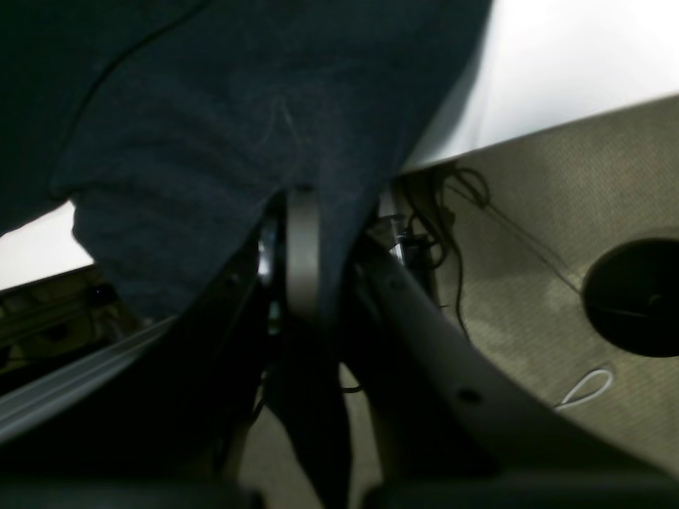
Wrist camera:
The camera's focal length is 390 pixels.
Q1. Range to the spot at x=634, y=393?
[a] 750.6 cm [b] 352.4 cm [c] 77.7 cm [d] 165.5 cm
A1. c

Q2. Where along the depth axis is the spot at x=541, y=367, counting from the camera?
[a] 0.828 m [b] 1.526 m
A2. a

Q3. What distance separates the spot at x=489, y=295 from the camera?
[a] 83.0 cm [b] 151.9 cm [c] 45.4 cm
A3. a

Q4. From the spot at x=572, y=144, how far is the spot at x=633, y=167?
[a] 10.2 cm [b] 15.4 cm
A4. a

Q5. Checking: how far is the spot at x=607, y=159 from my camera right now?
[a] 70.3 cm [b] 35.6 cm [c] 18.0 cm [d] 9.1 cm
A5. a

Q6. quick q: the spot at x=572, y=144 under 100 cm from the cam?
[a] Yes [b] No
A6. a

